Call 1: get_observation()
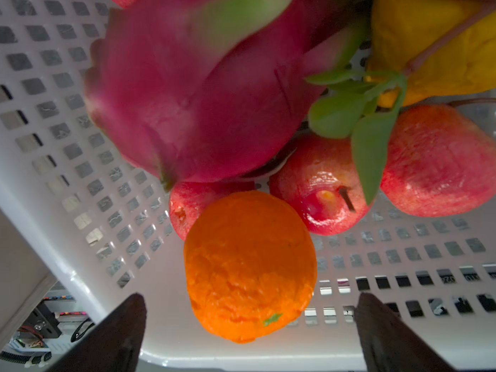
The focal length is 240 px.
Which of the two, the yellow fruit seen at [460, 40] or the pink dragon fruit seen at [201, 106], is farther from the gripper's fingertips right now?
the yellow fruit
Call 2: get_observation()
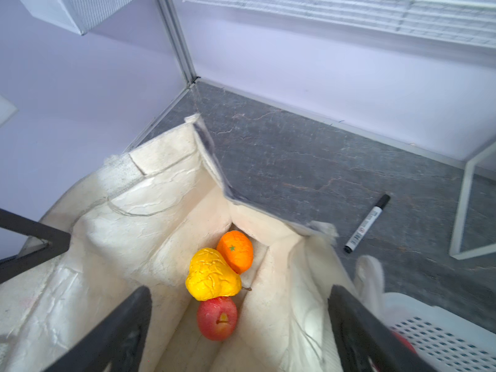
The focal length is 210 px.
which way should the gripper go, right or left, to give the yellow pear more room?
right
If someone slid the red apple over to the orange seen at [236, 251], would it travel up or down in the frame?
up
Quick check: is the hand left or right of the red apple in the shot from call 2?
right
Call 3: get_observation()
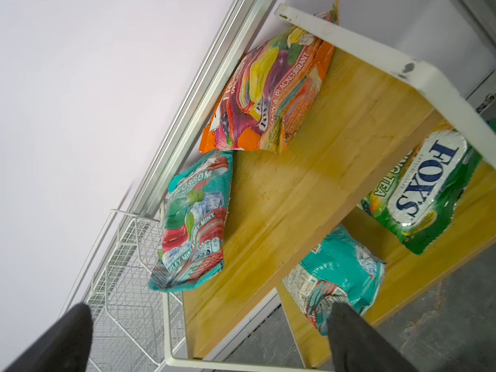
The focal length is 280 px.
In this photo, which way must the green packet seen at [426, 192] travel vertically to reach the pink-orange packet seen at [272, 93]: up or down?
up
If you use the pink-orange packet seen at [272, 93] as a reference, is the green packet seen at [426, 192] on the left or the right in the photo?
right
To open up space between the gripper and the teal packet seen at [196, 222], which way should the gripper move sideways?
right
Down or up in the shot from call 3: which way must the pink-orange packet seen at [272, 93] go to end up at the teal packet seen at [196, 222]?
down
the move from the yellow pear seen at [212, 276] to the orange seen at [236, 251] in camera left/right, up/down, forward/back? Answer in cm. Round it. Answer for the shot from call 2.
3 cm right; 2 cm up; 5 cm forward
